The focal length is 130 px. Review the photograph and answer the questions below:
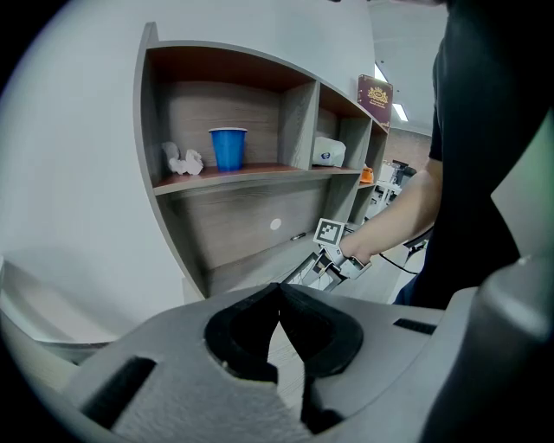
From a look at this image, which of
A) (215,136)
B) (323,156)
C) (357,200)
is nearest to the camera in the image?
(215,136)

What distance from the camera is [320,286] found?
0.33 meters

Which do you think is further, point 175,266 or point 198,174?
point 175,266

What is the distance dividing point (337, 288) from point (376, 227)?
0.28 m

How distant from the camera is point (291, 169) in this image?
292 millimetres

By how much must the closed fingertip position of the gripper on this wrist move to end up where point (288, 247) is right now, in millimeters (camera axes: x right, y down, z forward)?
(44, 70, 455)

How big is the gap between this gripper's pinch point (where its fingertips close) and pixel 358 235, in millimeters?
240

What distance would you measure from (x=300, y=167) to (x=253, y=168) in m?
0.12

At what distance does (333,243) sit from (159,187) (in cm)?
35.0

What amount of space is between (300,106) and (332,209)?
483mm

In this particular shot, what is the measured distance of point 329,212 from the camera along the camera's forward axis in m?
0.64

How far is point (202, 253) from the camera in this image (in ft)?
1.27

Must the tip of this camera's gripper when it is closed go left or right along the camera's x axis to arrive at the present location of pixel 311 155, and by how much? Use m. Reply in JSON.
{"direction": "right", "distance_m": 0.072}

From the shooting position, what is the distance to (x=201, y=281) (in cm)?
34.0

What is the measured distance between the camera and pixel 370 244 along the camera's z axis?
255 mm

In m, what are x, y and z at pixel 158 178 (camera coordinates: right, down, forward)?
(-0.208, -0.073, 0.178)

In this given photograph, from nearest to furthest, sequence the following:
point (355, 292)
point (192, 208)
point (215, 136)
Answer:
1. point (215, 136)
2. point (192, 208)
3. point (355, 292)

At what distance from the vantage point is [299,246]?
0.58 m

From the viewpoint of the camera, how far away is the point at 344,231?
0.954 feet

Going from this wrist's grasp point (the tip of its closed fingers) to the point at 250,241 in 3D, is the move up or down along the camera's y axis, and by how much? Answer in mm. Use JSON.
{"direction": "down", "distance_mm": 29}

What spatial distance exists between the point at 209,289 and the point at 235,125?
0.48 meters

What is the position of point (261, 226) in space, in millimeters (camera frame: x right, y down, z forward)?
(-55, 23, 474)

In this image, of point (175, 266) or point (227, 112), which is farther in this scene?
point (175, 266)

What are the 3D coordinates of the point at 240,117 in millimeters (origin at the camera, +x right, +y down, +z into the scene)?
(-91, -255, 269)

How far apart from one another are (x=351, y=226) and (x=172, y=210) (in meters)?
0.86

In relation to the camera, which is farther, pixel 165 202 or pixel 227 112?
pixel 227 112

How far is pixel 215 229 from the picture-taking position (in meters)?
0.38
